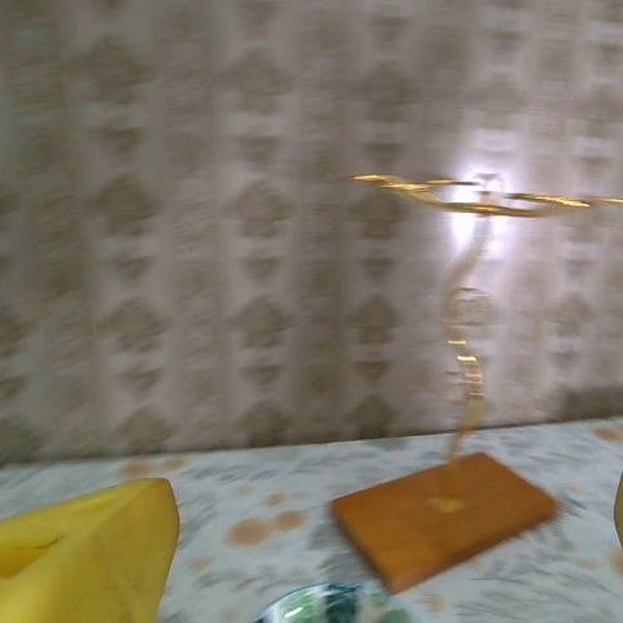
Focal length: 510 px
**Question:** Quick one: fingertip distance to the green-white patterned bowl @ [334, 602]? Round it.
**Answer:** 32 centimeters

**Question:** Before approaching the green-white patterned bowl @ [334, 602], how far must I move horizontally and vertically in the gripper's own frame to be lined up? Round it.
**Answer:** left: 4 centimeters, then down: 27 centimeters

